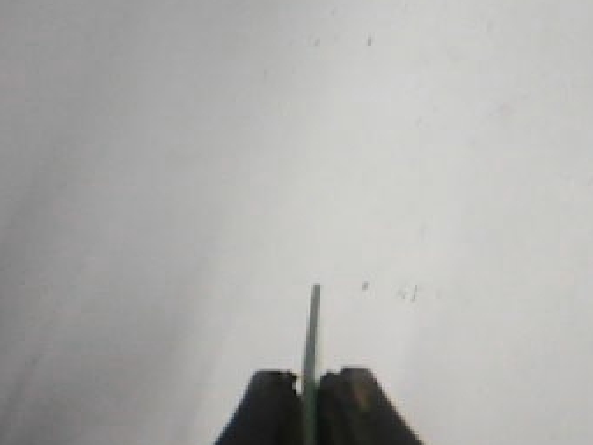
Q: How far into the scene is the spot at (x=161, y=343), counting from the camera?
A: 26.5 cm
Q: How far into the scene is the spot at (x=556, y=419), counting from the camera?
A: 27.7 cm
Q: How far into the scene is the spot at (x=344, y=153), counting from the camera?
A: 30.1 cm
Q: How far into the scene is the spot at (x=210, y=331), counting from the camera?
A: 26.9 cm
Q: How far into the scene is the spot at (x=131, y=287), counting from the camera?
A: 27.0 cm
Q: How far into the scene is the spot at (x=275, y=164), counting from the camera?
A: 29.5 cm
